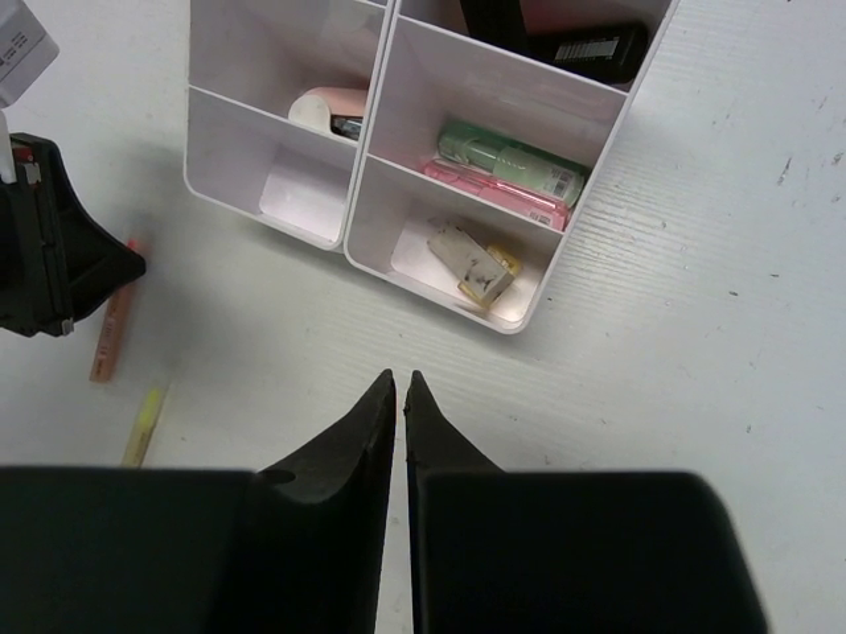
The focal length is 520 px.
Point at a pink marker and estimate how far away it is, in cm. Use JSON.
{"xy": [550, 211], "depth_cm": 27.5}
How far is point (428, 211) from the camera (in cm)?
30.9
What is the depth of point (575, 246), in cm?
29.6
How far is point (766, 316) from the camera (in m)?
0.28
